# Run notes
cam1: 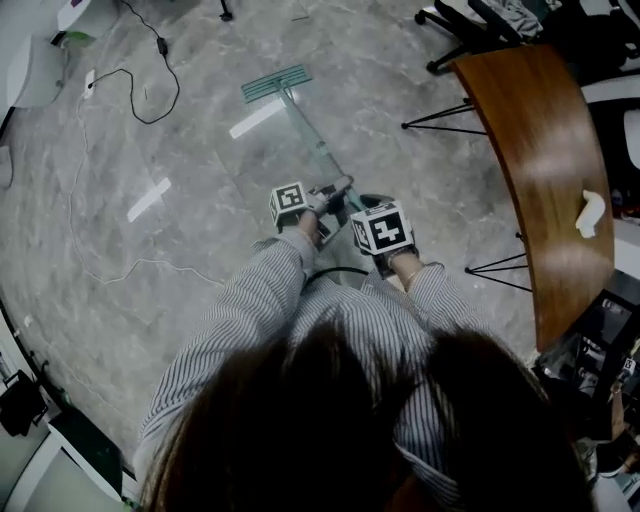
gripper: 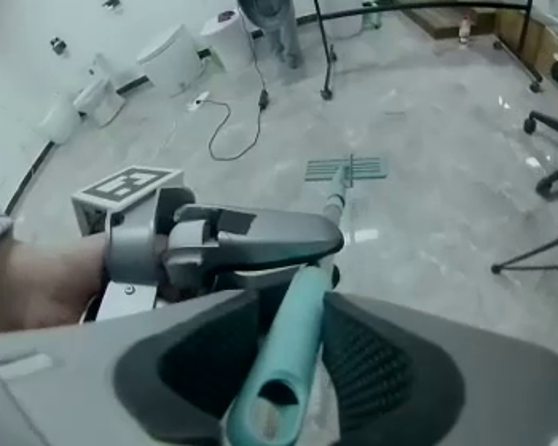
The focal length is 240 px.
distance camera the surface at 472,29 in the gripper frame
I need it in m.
1.06 m
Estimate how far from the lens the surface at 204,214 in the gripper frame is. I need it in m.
0.16 m
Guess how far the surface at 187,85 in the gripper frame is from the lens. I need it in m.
1.97 m
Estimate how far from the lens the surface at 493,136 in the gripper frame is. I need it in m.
0.79 m
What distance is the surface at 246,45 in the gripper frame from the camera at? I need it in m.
1.68 m
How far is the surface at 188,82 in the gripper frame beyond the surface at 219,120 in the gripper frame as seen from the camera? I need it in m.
0.47 m
